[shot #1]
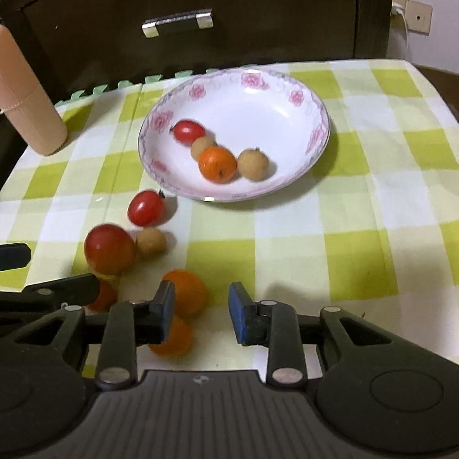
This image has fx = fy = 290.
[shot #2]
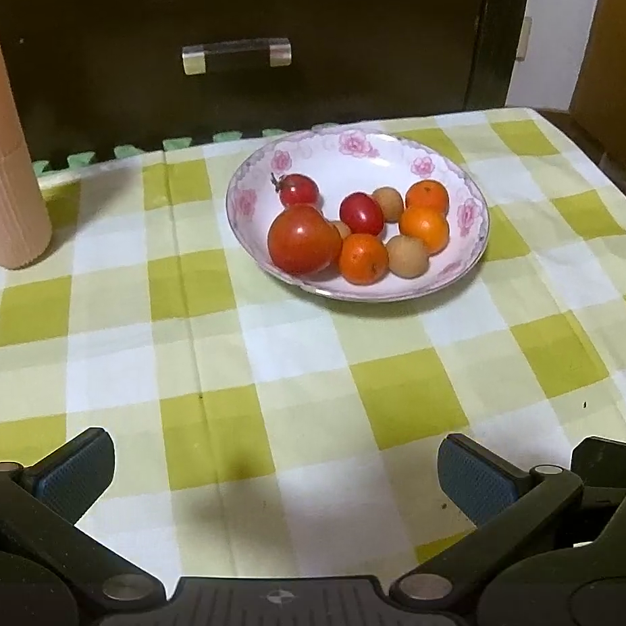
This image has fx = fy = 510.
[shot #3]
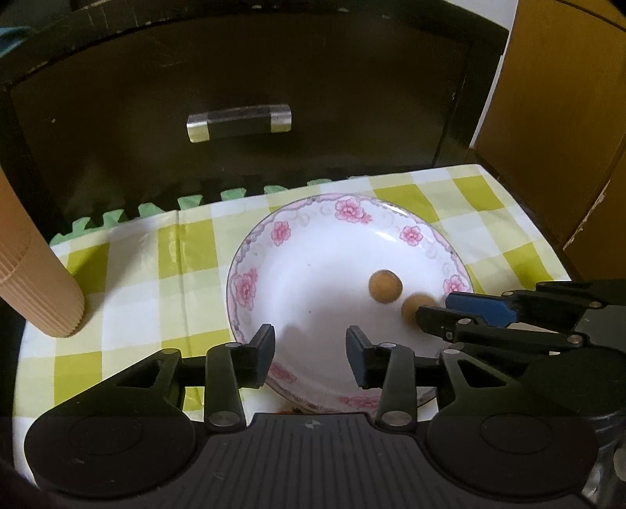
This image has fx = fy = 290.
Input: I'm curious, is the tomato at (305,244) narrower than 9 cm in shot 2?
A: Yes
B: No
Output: A: Yes
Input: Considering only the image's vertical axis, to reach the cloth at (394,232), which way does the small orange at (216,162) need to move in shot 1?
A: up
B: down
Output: B: down
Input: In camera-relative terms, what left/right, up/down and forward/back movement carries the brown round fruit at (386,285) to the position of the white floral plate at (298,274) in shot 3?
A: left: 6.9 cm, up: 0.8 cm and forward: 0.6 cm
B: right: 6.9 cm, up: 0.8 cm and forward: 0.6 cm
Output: A: left: 6.9 cm, up: 0.8 cm and forward: 0.6 cm
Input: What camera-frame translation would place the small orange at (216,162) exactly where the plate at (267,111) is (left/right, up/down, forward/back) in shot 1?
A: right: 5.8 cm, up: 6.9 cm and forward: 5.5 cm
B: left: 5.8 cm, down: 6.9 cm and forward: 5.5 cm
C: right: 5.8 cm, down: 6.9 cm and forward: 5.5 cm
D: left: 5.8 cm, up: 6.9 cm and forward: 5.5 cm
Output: A: right: 5.8 cm, up: 6.9 cm and forward: 5.5 cm
